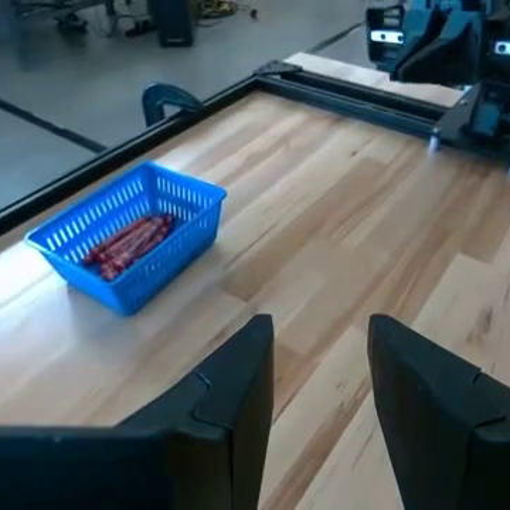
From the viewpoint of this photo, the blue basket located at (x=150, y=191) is 49.3 cm away.
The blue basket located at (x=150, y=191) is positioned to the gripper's left.
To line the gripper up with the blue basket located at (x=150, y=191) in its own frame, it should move 15.5 cm left and 4.5 cm down.
